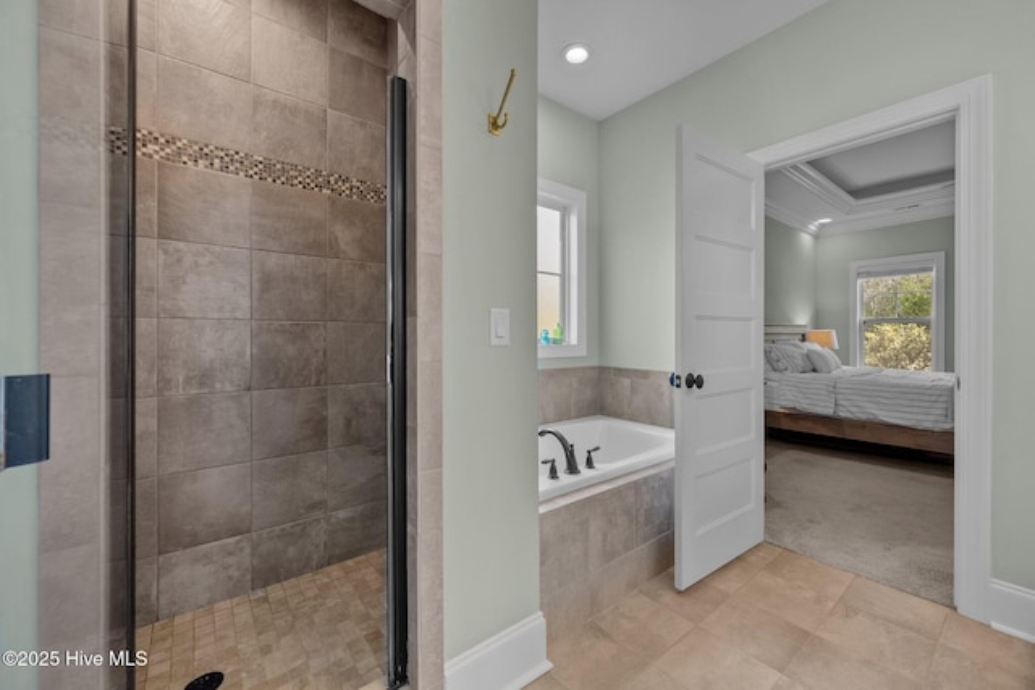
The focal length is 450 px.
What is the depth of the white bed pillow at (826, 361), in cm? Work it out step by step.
Edges: (808, 359), (839, 359)
Physical span ≈ 34.3 cm
Apparent span = 839 - 808 = 31 px
Depth = focal length × physical span / apparent span = 450 × 34.3 / 31 = 497.9 cm
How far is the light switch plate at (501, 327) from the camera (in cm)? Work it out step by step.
Edges: (499, 307), (500, 346)
Physical span ≈ 12.4 cm
Apparent span = √((500 - 499)² + (346 - 307)²) = 39 px
Depth = focal length × physical span / apparent span = 450 × 12.4 / 39 = 143.1 cm
